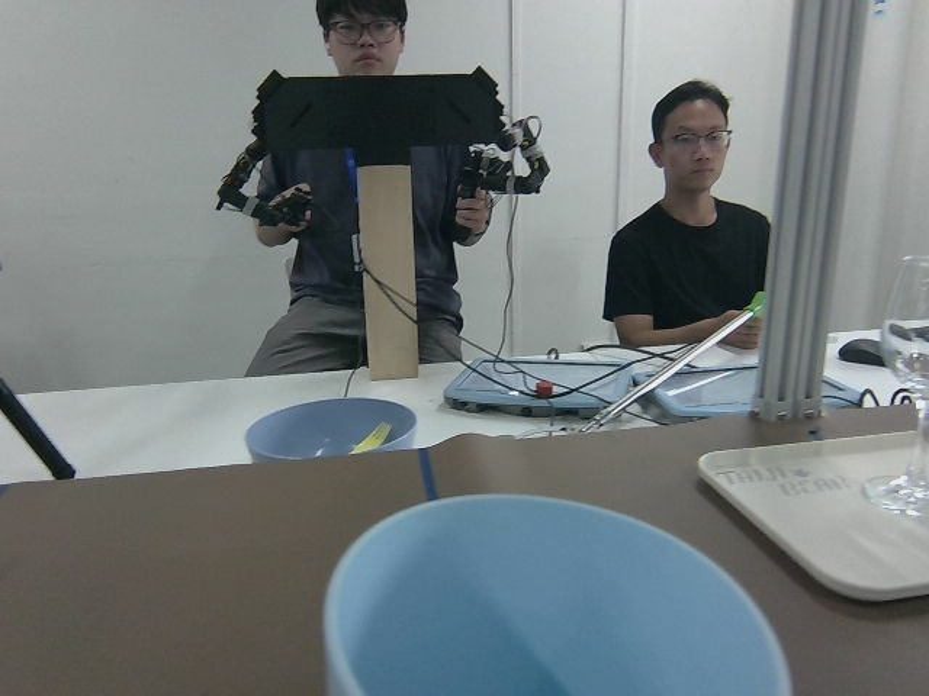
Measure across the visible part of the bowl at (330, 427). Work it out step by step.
True span: about 19.6 cm
Edges: (245, 436), (415, 418)
Apparent span = sqrt((415 - 245)^2 + (436 - 418)^2) = 171 px
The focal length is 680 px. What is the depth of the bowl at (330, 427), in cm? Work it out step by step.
Depth = focal length * true span / apparent span = 680 * 19.6 / 171 = 77.9 cm
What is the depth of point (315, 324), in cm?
150.9
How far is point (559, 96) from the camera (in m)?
2.48
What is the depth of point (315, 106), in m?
1.15
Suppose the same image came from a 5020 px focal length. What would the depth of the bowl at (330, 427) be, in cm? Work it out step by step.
Depth = focal length * true span / apparent span = 5020 * 19.6 / 171 = 575.4 cm
